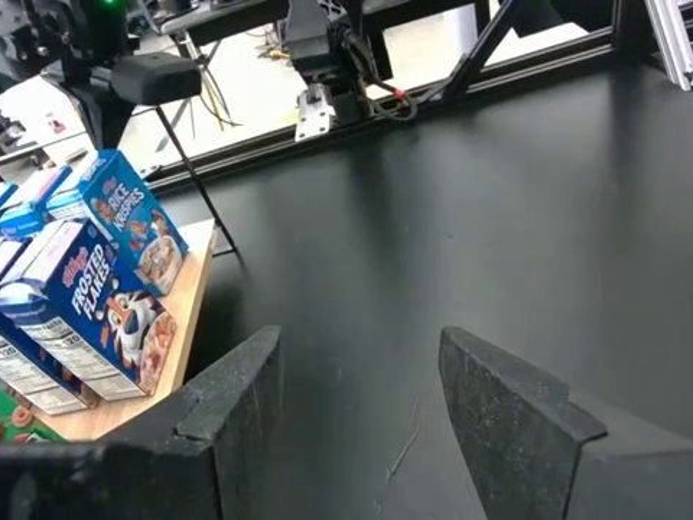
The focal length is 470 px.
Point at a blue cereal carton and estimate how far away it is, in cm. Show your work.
Pixel: (103, 194)
Edges: (73, 174), (183, 258)
Span in the image = sqrt((183 - 73)^2 + (258 - 174)^2) = 138 px
Physical span: about 11.9 cm
Depth = focal length * physical span / span in the image = 470 * 11.9 / 138 = 40.5 cm
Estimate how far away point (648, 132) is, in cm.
46.4
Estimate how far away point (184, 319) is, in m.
0.395
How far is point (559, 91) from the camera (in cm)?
57.2
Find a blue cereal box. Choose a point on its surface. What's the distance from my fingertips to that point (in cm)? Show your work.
Where the fingertips would meet: at (363, 346), depth: about 11.0 cm
Blue cereal box: at (74, 298), depth: about 28.8 cm
Ahead = object depth - fingertip depth = 28.8 - 11.0 = 17.8 cm
Right of the fingertips: about -16.2 cm
Down from the fingertips: about 0.2 cm
Distance = sqrt(ahead^2 + right^2 + down^2) = sqrt(17.8^2 + (-16.2)^2 + 0.2^2) = 24.1 cm
